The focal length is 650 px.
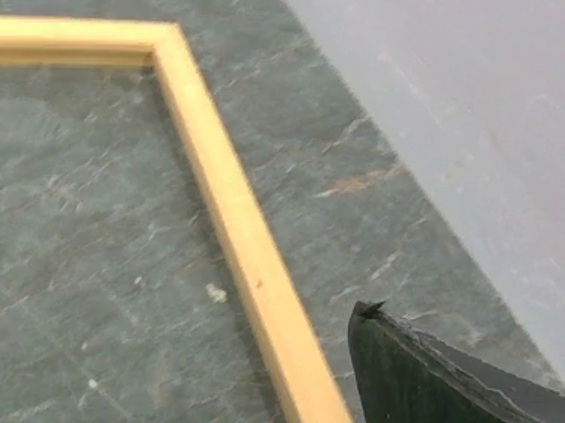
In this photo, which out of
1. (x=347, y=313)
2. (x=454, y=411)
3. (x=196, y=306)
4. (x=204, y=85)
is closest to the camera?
(x=454, y=411)

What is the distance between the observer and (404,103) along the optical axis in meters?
0.453

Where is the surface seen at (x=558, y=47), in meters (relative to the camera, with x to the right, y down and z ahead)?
(0.137, -0.083, 0.363)

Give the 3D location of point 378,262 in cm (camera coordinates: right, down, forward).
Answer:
(4.6, 2.6, 33.5)

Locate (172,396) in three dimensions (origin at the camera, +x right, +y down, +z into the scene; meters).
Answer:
(-0.043, 0.072, 0.245)

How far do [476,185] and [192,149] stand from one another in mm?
184

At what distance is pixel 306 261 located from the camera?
1.044 feet

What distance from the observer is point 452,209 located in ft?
1.385

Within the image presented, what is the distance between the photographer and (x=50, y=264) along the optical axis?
0.867ft

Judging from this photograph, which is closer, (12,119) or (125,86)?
(12,119)

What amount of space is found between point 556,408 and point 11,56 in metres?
0.325

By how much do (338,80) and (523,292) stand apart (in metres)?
0.169

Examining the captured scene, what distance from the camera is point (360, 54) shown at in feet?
1.578

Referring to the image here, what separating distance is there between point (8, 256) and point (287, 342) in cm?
12.1

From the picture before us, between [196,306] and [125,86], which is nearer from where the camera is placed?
[196,306]

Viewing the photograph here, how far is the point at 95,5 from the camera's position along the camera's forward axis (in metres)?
0.402

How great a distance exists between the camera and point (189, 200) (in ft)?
1.040

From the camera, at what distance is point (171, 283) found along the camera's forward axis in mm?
281

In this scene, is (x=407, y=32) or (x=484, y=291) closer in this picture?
(x=484, y=291)

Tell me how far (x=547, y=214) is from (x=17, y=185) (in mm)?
278

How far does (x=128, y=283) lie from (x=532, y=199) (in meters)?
0.233

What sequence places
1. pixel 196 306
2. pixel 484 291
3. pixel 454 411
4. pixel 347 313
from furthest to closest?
pixel 484 291 > pixel 347 313 > pixel 196 306 > pixel 454 411

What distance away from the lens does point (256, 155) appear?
14.05 inches
